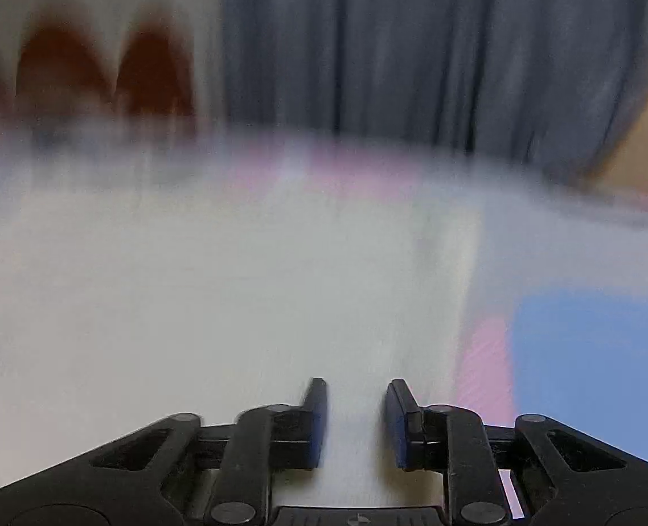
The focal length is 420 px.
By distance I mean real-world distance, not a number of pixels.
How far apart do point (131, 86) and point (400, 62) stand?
0.942m

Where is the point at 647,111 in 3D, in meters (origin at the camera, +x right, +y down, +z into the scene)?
(0.935, -0.469, 0.918)

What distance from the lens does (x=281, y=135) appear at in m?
1.260

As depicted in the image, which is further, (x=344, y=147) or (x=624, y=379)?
(x=344, y=147)

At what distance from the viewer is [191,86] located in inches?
51.18

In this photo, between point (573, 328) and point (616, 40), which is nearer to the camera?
point (573, 328)

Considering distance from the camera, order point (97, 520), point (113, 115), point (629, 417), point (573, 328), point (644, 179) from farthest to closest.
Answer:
point (113, 115), point (644, 179), point (573, 328), point (629, 417), point (97, 520)

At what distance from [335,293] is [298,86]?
107.3 centimetres

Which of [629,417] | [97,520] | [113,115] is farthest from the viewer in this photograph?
[113,115]

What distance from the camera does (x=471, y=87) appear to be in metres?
1.065

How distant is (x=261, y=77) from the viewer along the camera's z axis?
120.3cm

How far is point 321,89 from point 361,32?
0.685ft

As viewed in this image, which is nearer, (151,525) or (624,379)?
(151,525)

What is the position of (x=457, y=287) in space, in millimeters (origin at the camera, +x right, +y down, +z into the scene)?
(79, 14, 243)

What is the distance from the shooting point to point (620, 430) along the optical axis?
14.9 centimetres

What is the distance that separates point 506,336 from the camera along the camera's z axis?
207mm

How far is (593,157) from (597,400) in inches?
42.87

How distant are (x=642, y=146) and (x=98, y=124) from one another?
165.3cm

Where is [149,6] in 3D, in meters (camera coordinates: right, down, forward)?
(-0.625, -0.902, 1.197)

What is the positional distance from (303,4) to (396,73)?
33.5 centimetres

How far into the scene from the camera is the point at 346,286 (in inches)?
9.85

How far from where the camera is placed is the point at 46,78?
1.371 m

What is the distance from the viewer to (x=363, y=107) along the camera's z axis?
46.46 inches
